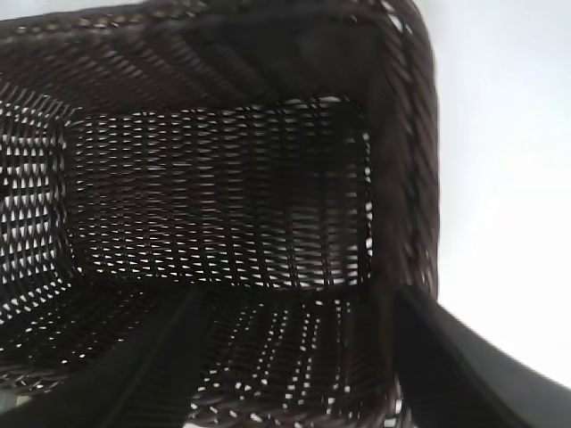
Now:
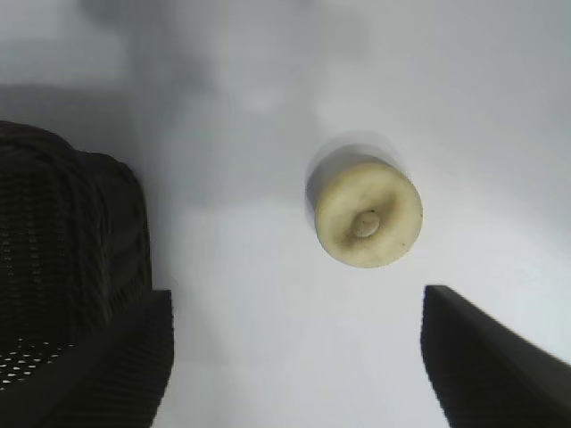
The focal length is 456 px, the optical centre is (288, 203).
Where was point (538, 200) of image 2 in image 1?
out of view
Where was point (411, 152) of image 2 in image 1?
out of view
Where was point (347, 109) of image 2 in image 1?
out of view
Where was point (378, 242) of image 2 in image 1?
out of view
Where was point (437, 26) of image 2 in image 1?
out of view
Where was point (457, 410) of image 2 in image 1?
on the gripper
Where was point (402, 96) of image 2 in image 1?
out of view
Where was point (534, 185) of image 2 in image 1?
out of view
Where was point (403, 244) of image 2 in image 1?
out of view
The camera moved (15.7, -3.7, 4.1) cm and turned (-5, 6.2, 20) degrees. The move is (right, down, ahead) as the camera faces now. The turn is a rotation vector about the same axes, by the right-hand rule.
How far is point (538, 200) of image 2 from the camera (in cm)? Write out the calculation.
In image 1: out of view, so can't triangulate
Depth ≈ 25.7 cm
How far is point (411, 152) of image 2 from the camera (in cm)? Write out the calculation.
In image 1: out of view, so can't triangulate
Depth ≈ 26.3 cm
